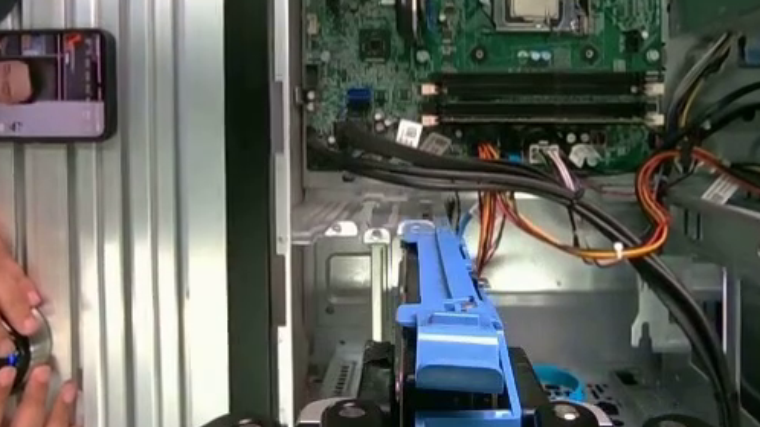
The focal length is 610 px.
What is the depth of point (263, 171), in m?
0.26
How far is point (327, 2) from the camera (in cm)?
40.6
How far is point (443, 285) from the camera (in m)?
0.17
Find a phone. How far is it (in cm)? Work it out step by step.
Location: (38, 86)
Endpoints: (19, 31), (19, 141)
Size in the image = 141 − 31 = 110 px
Actual size ≈ 7.7 cm
Depth = focal length × actual size / size in the image = 610 × 7.7 / 110 = 42.7 cm
